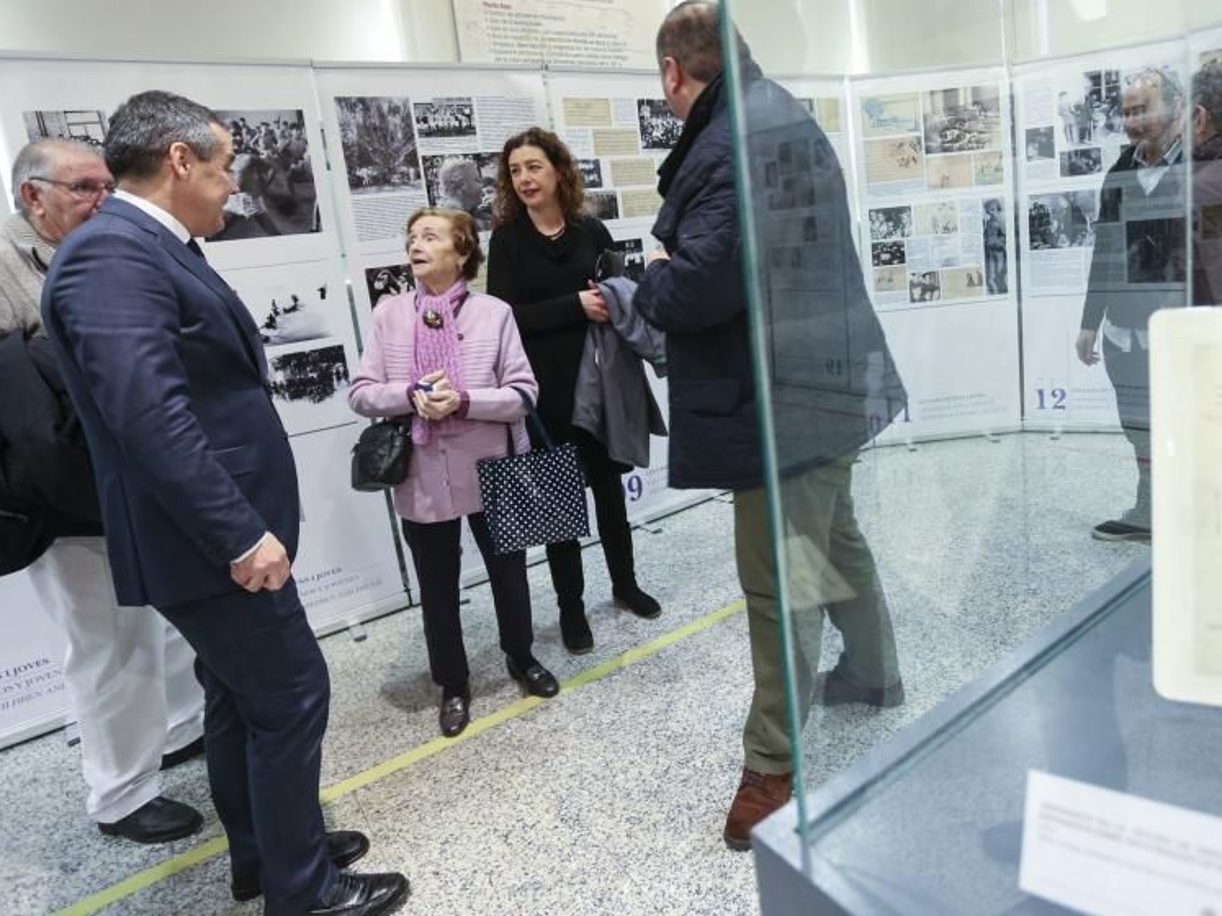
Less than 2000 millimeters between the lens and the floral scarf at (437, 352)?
Nope.

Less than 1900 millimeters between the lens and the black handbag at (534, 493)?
Nope.

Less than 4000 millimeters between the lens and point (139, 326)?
Yep.

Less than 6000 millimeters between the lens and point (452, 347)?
Yep.

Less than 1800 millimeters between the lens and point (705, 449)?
Nope.

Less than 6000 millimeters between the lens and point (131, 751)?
Yep.

